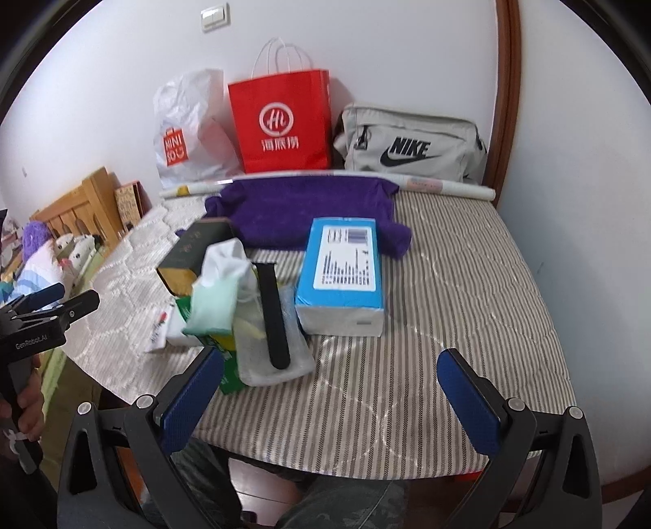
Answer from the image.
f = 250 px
1. After exchanging the two side halves of this picture, would the left half contain the mint-green soft tissue pack?
a: yes b: no
b: no
2. Where would you grab the mint-green soft tissue pack, its right or left side, to pull it out toward the nearest side edge of the image?
a: left b: right
a: left
